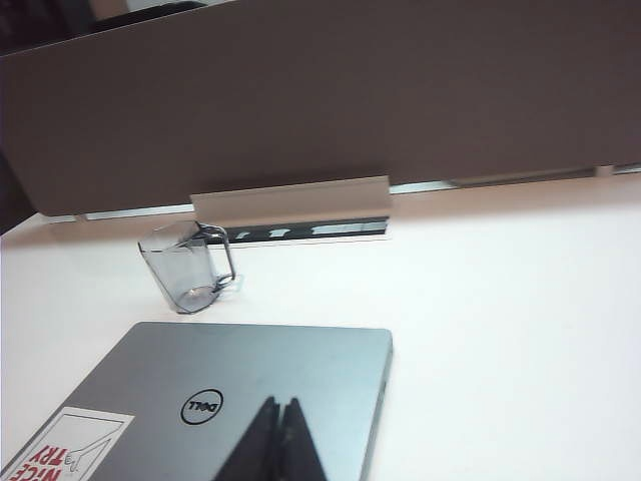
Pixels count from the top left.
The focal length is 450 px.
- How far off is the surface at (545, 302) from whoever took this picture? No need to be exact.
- Close to 19 inches.
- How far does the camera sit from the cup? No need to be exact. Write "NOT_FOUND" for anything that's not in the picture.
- About 22 inches from the camera.
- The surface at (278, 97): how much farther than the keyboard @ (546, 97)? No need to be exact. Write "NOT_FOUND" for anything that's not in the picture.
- NOT_FOUND
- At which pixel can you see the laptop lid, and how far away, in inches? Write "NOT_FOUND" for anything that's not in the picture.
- (250, 371), 18 inches
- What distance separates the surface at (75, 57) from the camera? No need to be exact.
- It's 30 inches away.
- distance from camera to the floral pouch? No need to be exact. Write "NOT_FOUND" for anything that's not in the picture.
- NOT_FOUND
